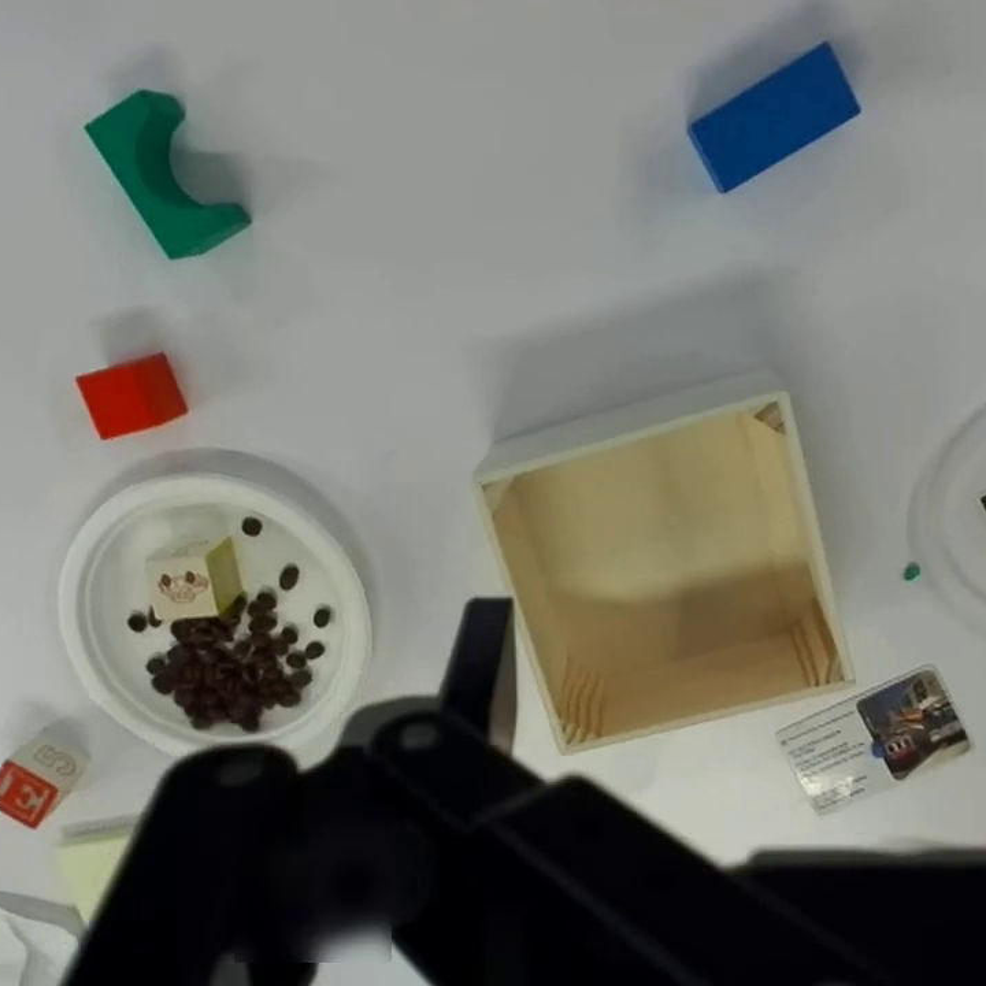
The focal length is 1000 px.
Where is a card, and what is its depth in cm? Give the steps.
Pixel: (888, 734)
Edge pixels: (797, 773), (953, 706)
Size in pixels = sqrt((953 - 797)**2 + (773 - 706)**2) = 170 px
Actual size ~ 8.3 cm
Distance from the camera = focal length * actual size / size in pixels = 1000 * 8.3 / 170 = 48.8 cm
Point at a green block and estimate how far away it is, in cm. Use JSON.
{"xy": [188, 223], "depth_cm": 42.0}
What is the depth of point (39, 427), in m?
0.474
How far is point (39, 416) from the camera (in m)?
0.472
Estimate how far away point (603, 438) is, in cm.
41.0
